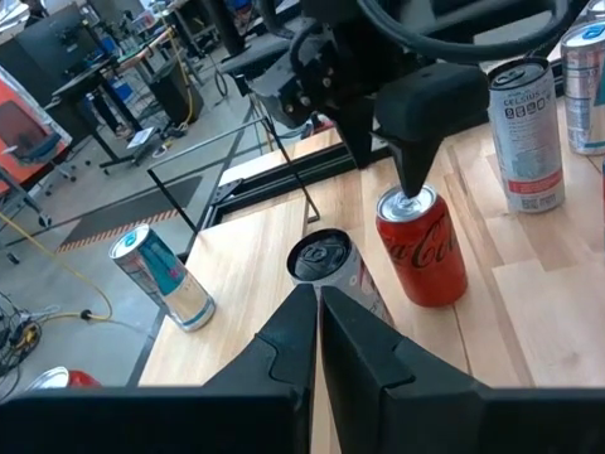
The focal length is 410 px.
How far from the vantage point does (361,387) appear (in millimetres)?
68

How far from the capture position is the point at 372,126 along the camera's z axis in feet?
1.241

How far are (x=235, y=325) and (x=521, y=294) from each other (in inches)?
11.68

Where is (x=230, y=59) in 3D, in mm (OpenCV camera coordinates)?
(-195, -446, 1082)

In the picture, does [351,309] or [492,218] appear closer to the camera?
[351,309]

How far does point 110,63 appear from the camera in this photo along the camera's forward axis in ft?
12.992

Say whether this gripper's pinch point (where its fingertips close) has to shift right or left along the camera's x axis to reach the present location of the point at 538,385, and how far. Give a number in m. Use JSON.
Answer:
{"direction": "right", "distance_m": 0.183}

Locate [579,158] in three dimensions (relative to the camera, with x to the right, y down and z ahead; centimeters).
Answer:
(32.5, -8.1, 49.6)

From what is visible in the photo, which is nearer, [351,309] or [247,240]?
[351,309]

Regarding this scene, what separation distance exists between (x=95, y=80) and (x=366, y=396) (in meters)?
4.544

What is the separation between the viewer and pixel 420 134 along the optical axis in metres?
0.243

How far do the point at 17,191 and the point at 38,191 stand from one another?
674mm

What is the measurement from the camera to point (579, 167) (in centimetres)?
48.4

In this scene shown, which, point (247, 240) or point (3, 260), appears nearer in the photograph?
point (247, 240)

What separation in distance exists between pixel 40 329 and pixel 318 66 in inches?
118.42

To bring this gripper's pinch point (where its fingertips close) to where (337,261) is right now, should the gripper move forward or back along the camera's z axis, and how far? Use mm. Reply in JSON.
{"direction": "forward", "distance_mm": 196}

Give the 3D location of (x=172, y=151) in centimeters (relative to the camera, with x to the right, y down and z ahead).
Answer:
(-132.4, -75.7, 405.9)

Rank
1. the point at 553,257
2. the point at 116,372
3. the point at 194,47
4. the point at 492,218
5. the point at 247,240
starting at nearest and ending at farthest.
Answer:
the point at 553,257 < the point at 492,218 < the point at 247,240 < the point at 116,372 < the point at 194,47

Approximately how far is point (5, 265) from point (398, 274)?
4451 millimetres

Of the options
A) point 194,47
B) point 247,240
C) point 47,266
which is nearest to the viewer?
point 247,240

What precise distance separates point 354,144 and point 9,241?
4.851 metres

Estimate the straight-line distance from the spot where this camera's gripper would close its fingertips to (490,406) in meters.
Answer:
0.076

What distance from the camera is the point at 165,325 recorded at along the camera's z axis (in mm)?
516

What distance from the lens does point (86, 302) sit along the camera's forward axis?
2594 millimetres

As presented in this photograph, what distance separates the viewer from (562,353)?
33.9cm

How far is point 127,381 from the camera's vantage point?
1880 mm

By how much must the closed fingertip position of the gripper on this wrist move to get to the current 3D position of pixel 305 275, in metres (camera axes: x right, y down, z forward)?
(-0.002, 0.017, 0.199)
